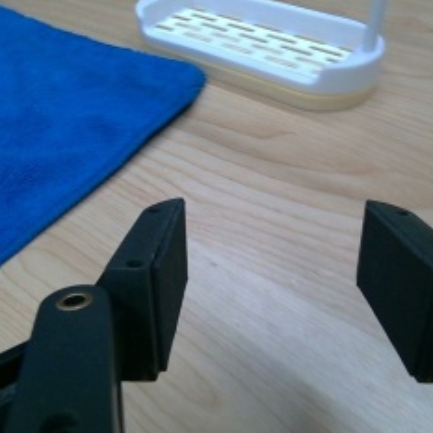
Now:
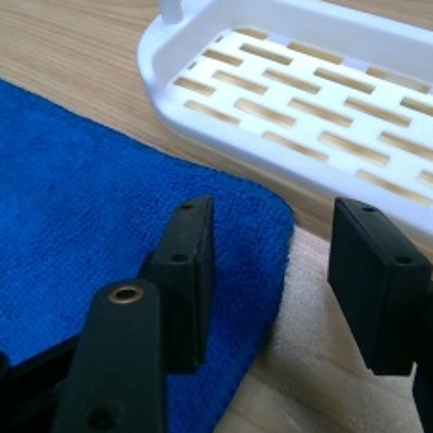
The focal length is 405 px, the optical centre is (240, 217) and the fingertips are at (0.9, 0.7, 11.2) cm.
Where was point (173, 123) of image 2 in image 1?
[150, 37]
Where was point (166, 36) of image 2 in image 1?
[151, 0]
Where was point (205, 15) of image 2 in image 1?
out of view
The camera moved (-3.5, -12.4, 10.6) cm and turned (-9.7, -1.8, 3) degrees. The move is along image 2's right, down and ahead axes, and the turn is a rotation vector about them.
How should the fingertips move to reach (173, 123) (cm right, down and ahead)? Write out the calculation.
In image 1: (150, 37)
Lens distortion: small
Corrected for the turn = (150, 37) rotated by (9.7, 1.8, -3) degrees = (143, -46)
Shift in y = -46 - 123 = -169 px
Pixels from centre = -46 - 217 = -263 px
Depth = (focal length * move down - pixels from centre * move ahead) / shift = (405 * (-12.4) - (-263) * 10.6) / (-169) = (-5022 - (-2787.8)) / (-169) = -2234.2 / (-169) = 13.2 cm
Right of the camera = (x - centre x) * depth / focal length = (173 - 240) * 13.2 / 405 = -2.2 cm
Down from the camera = (y - centre y) * depth / focal length = (123 - 217) * 13.2 / 405 = -3.1 cm
From the fingertips = (right, down, depth) - fingertips = (-2.2, -3.1, 13.2) - (0.9, 0.7, 11.2) = (-3.1, -3.8, 2.0) cm
Between the fingers? no
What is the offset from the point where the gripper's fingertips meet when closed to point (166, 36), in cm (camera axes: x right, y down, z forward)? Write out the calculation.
In image 1: (151, 0)
Lens distortion: small
Corrected for the turn = (151, 0) rotated by (9.7, 1.8, -3) degrees = (141, -90)
Shift in y = -90 - 36 = -126 px
Pixels from centre = -90 - 217 = -307 px
Depth = (focal length * move down - pixels from centre * move ahead) / shift = (405 * (-12.4) - (-307) * 10.6) / (-126) = (-5022 - (-3254.2)) / (-126) = -1767.8 / (-126) = 14.0 cm
Right of the camera = (x - centre x) * depth / focal length = (166 - 240) * 14.0 / 405 = -2.6 cm
Down from the camera = (y - centre y) * depth / focal length = (36 - 217) * 14.0 / 405 = -6.3 cm
From the fingertips = (right, down, depth) - fingertips = (-2.6, -6.3, 14.0) - (0.9, 0.7, 11.2) = (-3.5, -7.0, 2.8) cm
Between the fingers? no
